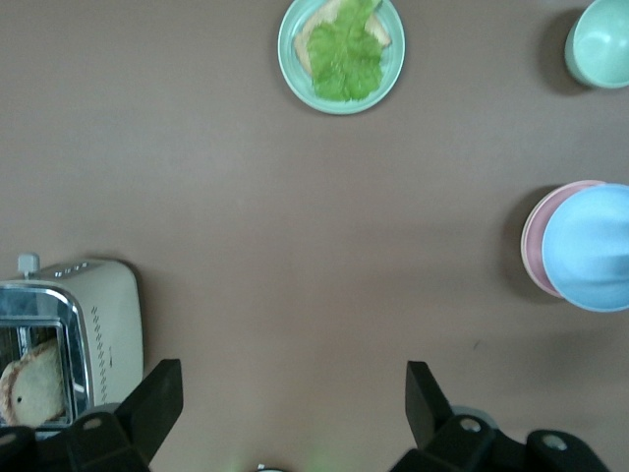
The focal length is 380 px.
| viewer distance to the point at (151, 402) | 12cm |
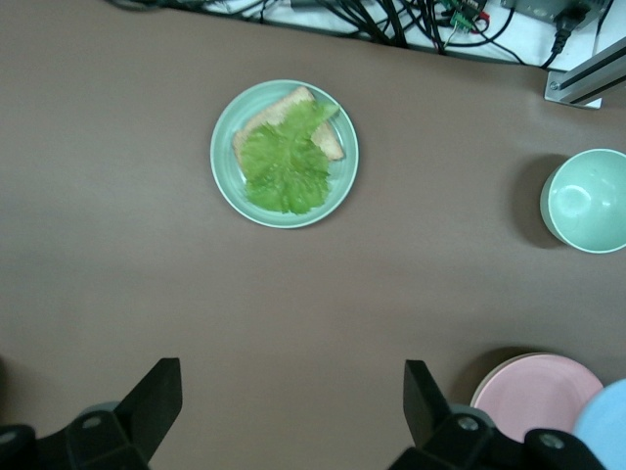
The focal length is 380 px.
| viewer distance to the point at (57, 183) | 53cm |
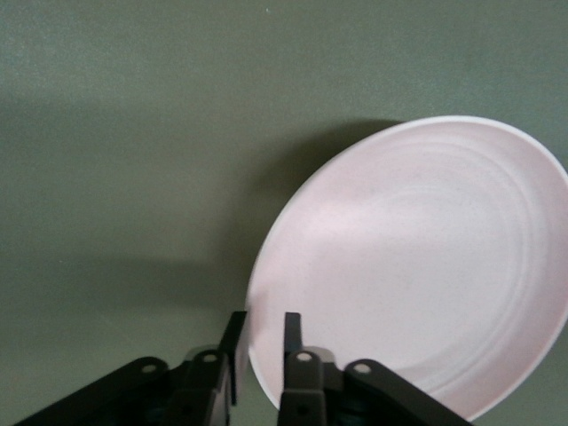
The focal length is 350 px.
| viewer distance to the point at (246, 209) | 19cm |
